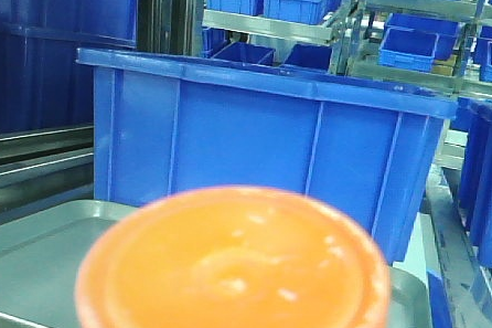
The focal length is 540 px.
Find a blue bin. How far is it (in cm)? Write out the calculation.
Location: (350, 143)
Edge pixels: (95, 108), (425, 178)
Apparent size = sqrt((425 - 95)**2 + (178 - 108)**2) = 337 px
Physical size ~ 32.2 cm
Distance = focal length * physical size / apparent size = 540 * 32.2 / 337 = 51.6 cm
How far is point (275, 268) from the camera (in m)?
0.085
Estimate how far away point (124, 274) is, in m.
0.083
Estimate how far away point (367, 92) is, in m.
0.460
